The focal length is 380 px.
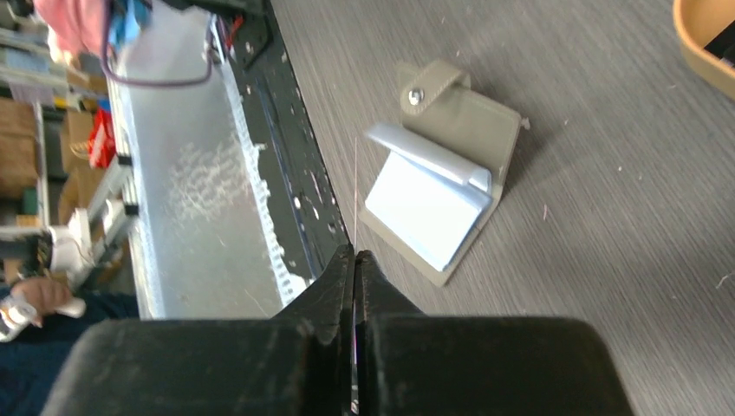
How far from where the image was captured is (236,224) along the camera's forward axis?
50.7 centimetres

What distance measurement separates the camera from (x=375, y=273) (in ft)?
0.375

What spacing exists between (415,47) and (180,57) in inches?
19.65

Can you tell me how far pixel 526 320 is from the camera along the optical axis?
0.035 meters

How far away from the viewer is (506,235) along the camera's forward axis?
272 mm

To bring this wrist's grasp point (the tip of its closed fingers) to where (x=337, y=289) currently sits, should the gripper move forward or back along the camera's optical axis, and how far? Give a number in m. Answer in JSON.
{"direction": "back", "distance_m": 0.049}

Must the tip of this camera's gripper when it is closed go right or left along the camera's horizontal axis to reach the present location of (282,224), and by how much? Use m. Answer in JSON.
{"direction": "left", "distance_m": 0.092}

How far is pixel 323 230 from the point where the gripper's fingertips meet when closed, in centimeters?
25.3

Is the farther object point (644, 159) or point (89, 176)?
point (89, 176)

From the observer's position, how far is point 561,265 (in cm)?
24.7

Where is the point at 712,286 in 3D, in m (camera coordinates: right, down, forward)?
(0.187, 0.039, 0.199)

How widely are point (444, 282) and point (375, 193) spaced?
0.098 m

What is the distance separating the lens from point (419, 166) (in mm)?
308

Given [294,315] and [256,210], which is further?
[256,210]

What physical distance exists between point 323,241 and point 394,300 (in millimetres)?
311

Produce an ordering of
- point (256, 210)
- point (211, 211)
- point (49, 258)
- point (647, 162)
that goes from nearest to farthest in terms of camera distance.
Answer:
1. point (647, 162)
2. point (256, 210)
3. point (211, 211)
4. point (49, 258)

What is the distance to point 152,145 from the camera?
2.357 ft

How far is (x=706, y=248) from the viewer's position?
0.200m

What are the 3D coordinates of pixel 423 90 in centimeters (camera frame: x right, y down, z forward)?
(3.8, -7.7, 23.5)

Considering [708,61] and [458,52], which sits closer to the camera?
[708,61]

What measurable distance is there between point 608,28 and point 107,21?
944 mm

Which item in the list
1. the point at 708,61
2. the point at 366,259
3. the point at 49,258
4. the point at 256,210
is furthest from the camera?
the point at 49,258

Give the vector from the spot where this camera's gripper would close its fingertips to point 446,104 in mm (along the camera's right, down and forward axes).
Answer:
(61, -93, 109)

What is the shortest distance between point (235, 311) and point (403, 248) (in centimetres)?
28.8

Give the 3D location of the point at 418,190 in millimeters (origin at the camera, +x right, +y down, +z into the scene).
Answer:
(45, -19, 310)

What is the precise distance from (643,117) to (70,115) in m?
4.074

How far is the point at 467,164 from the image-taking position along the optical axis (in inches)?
9.86
